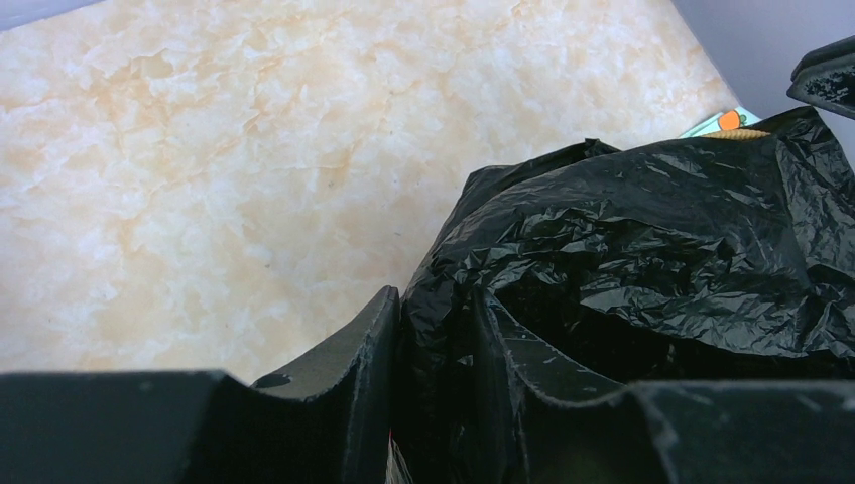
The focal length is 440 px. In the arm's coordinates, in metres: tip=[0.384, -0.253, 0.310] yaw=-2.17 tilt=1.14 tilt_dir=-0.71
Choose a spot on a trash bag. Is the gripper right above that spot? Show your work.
Trash bag: pixel (663, 251)
Going straight down, the gripper lands at: (434, 298)
Error right in the image ≈ 0.079 m
Error up in the image ≈ 0.017 m
Image right, in the arm's axes = (cos(yaw), sin(yaw)) = (cos(-2.17), sin(-2.17)) = (-0.564, -0.826)
Image up, in the arm's axes = (-sin(yaw), cos(yaw)) = (0.826, -0.564)
Move = error right * image right + error up * image up = 0.079 * (-0.564, -0.826) + 0.017 * (0.826, -0.564) = (-0.031, -0.075) m
Target = tip + move = (0.384, -0.253) + (-0.031, -0.075) = (0.353, -0.328) m
Distance to move = sqrt((-0.031)^2 + (-0.075)^2) = 0.081 m
Lined up (within 0.02 m)? 0.081 >= 0.02, so no
